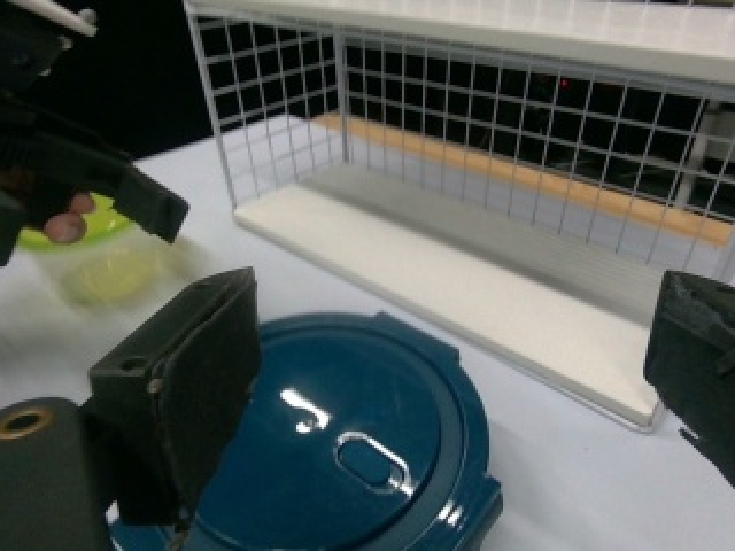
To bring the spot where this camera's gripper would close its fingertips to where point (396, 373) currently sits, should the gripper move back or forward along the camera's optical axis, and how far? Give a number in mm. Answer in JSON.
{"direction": "forward", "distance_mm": 117}

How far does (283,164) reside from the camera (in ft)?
2.018

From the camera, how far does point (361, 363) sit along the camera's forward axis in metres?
0.235

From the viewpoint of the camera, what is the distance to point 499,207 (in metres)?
0.484

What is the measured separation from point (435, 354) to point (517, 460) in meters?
0.082

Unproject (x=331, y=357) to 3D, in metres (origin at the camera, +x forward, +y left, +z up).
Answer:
(0.239, 0.016, -0.039)

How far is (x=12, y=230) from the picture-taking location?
17.5 centimetres

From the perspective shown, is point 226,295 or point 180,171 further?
point 180,171

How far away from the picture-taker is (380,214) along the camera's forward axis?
46.9cm

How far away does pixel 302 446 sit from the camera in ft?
0.657

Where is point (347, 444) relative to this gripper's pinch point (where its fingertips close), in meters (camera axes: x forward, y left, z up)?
(0.087, 0.024, -0.060)

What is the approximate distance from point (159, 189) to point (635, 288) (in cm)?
32.6

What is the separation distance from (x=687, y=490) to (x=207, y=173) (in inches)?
21.67

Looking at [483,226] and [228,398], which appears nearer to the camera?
[228,398]

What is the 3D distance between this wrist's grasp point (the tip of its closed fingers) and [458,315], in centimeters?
23.9

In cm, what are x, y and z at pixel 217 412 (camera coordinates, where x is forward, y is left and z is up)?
(7.8, 2.3, -2.1)

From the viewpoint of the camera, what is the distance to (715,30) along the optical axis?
218 mm

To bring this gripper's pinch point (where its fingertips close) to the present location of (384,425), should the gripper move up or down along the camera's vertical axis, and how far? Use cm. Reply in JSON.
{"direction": "down", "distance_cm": 5.5}

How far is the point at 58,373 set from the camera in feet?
1.115

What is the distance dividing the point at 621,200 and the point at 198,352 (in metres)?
0.518

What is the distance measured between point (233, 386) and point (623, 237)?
426mm

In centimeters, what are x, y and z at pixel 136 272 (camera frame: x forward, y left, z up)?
(41.1, 18.3, 0.3)

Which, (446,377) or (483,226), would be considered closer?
(446,377)

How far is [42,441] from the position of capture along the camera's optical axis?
0.058m

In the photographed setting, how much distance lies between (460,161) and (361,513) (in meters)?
0.471

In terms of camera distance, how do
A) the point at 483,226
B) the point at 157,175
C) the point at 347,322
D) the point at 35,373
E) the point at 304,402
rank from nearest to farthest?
1. the point at 304,402
2. the point at 347,322
3. the point at 35,373
4. the point at 483,226
5. the point at 157,175

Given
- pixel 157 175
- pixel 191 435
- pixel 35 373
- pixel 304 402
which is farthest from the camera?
pixel 157 175
